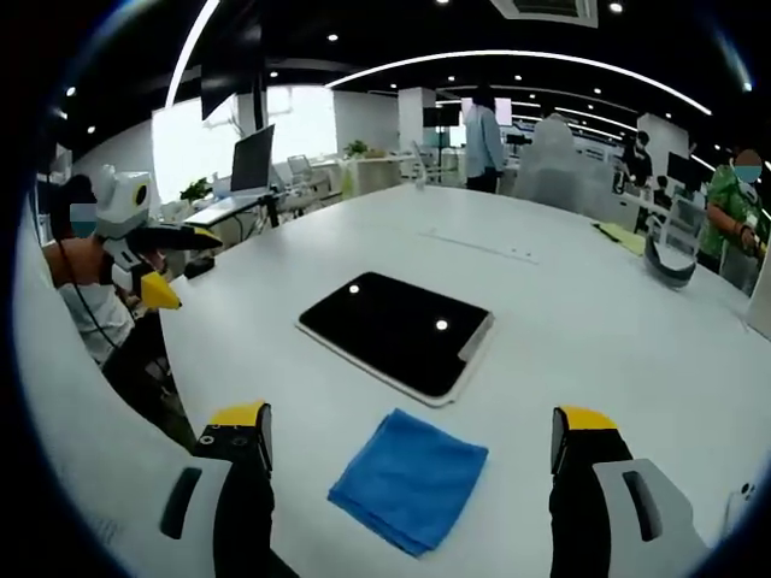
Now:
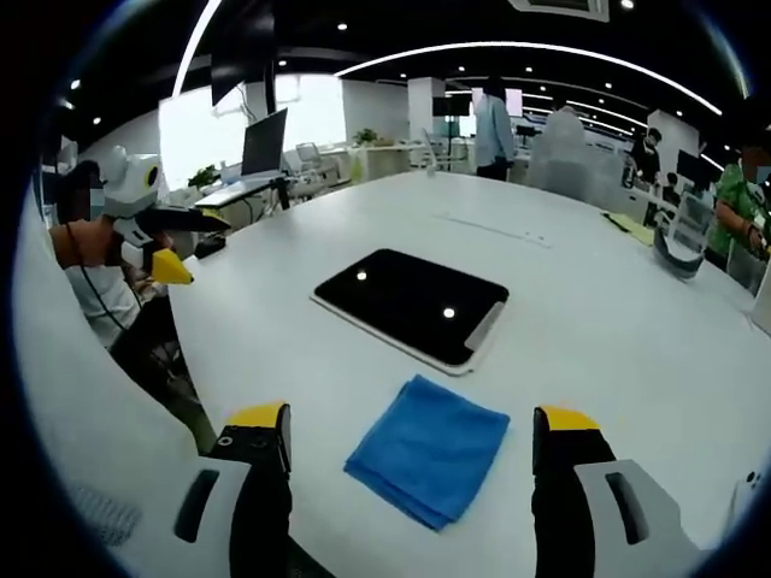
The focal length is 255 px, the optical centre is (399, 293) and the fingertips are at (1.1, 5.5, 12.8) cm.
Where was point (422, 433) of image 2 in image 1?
[401, 465]
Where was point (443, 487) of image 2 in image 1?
[423, 516]
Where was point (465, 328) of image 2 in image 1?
[446, 356]
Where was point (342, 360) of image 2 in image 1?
[325, 391]
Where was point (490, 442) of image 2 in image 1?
[469, 474]
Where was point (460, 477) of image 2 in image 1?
[439, 507]
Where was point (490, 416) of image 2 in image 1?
[469, 449]
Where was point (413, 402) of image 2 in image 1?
[392, 436]
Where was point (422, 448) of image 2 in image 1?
[401, 480]
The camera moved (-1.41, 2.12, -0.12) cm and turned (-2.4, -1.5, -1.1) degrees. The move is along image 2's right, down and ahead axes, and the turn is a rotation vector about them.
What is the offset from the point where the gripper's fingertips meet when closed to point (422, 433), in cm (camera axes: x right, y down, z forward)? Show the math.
Match in image 1: (401, 465)
Lens distortion: too large to triangulate
Estimated depth: about 17.4 cm
Right of the camera: about 1.8 cm
Down from the camera: about 10.7 cm
Offset = (right, down, depth) - fingertips = (1.8, 10.7, 17.4) - (1.1, 5.5, 12.8) = (0.7, 5.2, 4.6) cm
If I closed now, would that point be between the fingertips? no
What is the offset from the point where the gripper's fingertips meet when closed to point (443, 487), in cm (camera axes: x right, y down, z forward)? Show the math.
Match in image 1: (423, 516)
Lens distortion: too large to triangulate
Estimated depth: about 13.6 cm
Right of the camera: about 3.1 cm
Down from the camera: about 13.3 cm
Offset = (right, down, depth) - fingertips = (3.1, 13.3, 13.6) - (1.1, 5.5, 12.8) = (2.0, 7.8, 0.8) cm
If I closed now, would that point be between the fingertips? no
